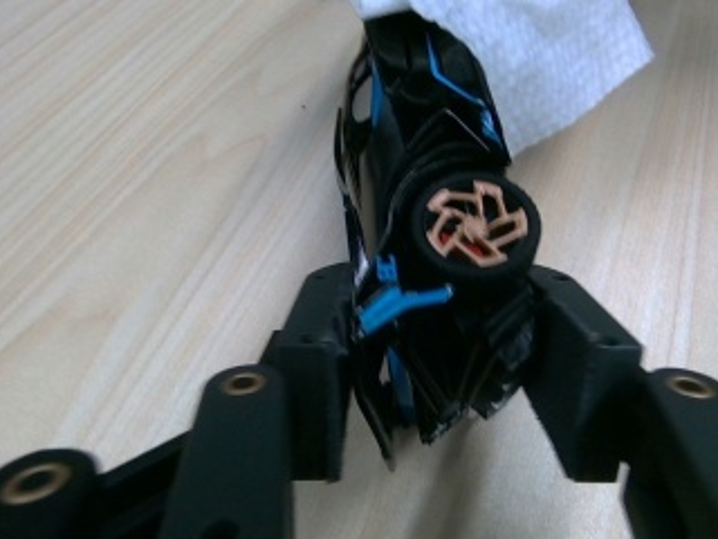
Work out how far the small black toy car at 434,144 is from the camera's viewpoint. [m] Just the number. 0.087
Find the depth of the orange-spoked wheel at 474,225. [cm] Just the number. 7.3
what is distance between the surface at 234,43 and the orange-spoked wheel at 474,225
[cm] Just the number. 18.0
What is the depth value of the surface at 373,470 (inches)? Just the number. 4.9
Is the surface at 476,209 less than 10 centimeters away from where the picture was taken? Yes.
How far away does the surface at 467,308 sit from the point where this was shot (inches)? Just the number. 3.0
